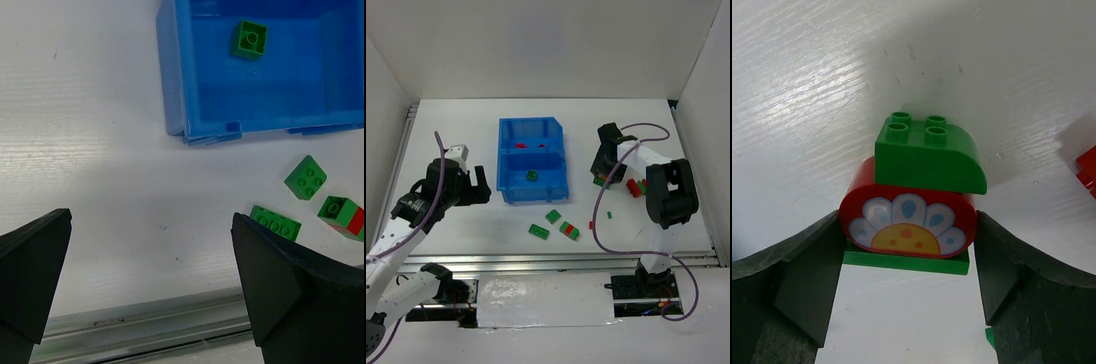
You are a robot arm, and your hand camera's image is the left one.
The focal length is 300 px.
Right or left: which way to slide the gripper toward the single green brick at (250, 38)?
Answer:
right
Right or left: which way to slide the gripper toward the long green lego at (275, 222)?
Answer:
right
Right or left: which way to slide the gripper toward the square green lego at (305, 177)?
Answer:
right
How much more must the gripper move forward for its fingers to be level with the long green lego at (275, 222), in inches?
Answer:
4.3 in
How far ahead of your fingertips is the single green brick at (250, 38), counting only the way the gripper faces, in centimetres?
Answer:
25.2 cm
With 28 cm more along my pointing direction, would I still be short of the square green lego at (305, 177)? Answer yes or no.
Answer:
no
